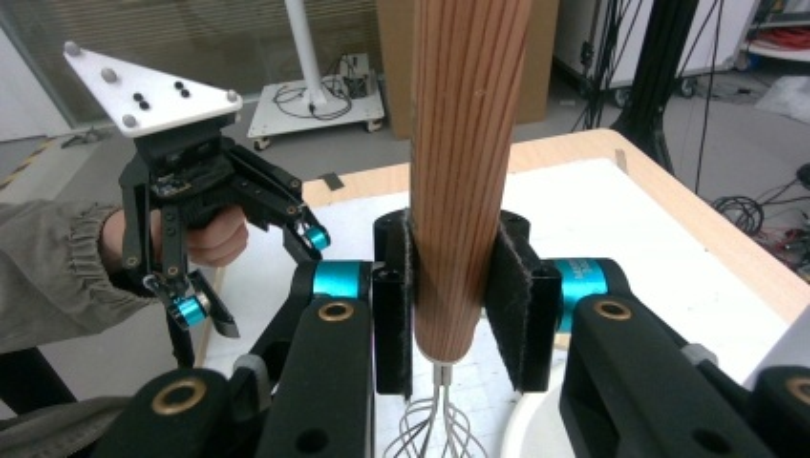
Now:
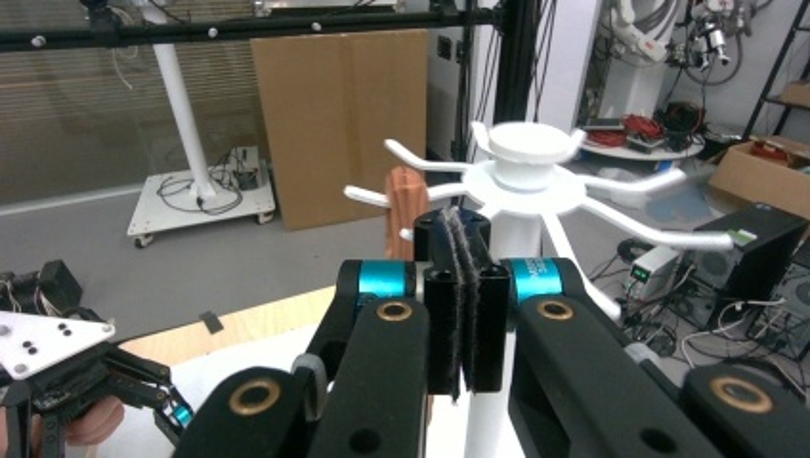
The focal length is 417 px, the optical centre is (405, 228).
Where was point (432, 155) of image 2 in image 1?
[557, 62]
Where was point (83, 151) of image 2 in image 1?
[209, 59]
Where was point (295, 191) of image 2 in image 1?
[406, 96]
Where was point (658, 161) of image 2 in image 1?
out of view
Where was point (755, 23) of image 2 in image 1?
out of view
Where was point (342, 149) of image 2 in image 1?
hidden
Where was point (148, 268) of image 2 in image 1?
hidden
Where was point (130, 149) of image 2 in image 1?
[249, 57]
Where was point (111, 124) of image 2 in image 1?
[232, 31]
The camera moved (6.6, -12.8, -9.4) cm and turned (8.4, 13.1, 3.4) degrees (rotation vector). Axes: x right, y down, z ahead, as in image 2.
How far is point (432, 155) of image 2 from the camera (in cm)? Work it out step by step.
In image 1: (557, 62)
Lens distortion: small
With the camera's turn undone = (557, 62) rotated by (-8.4, -13.1, -3.4) degrees = (444, 131)
Shift in y = 131 - 155 = -24 px
Pixels from centre = 131 - 228 = -97 px
Depth = (focal length · move down - pixels from centre · move ahead) / shift = (417 · (-12.8) - (-97) · (-9.4)) / (-24) = (-5337.6 - 911.8) / (-24) = -6249.4 / (-24) = 260.4 cm
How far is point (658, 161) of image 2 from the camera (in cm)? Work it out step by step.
In image 1: out of view, so can't triangulate
Depth ≈ 253.2 cm
